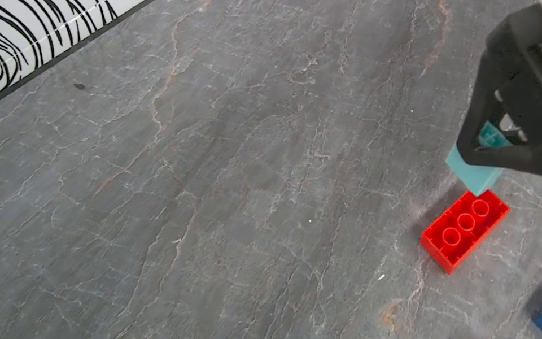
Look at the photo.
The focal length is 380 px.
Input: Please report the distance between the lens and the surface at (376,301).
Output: Maybe 27.2 centimeters.
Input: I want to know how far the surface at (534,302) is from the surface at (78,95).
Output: That's roughly 45.9 centimeters.
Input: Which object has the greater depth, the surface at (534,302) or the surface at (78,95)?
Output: The farther one is the surface at (78,95).
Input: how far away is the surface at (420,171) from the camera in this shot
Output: Looks like 30.9 centimeters.
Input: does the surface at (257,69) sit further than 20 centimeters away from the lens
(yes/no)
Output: yes
